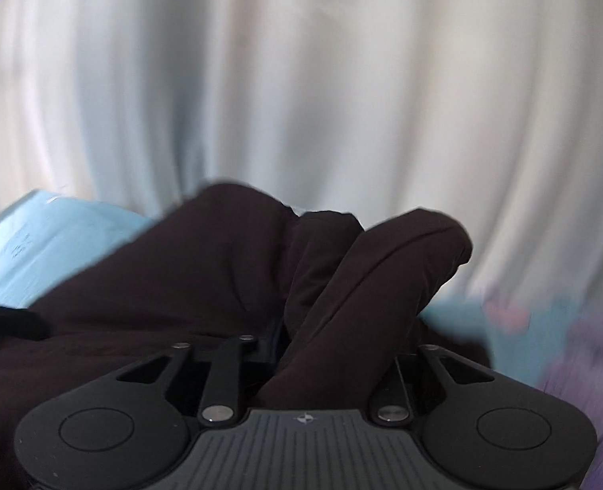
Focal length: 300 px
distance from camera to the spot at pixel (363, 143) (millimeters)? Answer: Roughly 445 millimeters.
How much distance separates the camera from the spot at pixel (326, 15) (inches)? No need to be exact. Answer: Roughly 14 inches.
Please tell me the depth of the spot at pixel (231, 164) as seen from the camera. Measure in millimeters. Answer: Roughly 526 millimeters.
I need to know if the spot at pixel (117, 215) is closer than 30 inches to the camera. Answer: Yes.
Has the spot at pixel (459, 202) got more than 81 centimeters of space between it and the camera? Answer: No.
